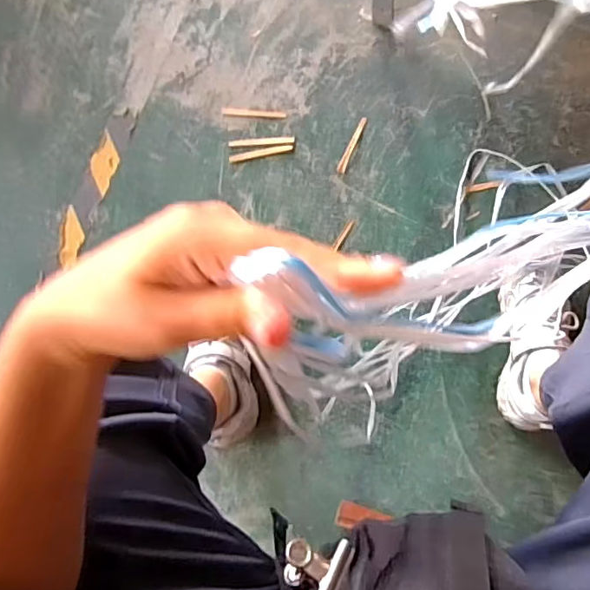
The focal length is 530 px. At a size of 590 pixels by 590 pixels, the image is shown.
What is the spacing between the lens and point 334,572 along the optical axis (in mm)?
482

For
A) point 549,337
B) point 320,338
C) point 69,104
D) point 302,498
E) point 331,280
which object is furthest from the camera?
point 69,104

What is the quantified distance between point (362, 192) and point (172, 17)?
1.526ft

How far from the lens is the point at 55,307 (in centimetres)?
24.5

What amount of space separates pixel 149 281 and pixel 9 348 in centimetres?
8.6

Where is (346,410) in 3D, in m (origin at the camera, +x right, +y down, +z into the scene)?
(0.089, 0.182, 0.863)

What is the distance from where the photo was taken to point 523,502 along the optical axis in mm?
817

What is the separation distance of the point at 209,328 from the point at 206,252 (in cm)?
2.9

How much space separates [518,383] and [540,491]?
187 mm

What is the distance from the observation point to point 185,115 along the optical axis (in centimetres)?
92.8

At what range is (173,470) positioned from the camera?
1.480ft

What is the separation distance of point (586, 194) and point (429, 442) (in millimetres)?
658

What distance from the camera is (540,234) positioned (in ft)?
0.902

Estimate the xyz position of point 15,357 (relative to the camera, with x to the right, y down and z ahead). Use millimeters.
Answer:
(-120, 26, 258)

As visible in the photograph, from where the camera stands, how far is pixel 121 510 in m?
0.393

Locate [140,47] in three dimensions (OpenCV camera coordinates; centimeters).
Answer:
(-26.5, -44.2, 95.2)

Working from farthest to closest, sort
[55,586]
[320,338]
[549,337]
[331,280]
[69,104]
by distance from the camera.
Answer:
[69,104], [549,337], [55,586], [320,338], [331,280]

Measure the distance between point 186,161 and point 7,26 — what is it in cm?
40.9

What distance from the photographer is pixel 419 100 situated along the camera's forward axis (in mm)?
877

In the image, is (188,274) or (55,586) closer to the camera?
(188,274)

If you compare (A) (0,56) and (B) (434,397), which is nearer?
(B) (434,397)

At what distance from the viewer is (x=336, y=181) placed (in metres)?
0.889

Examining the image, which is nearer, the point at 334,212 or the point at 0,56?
the point at 334,212
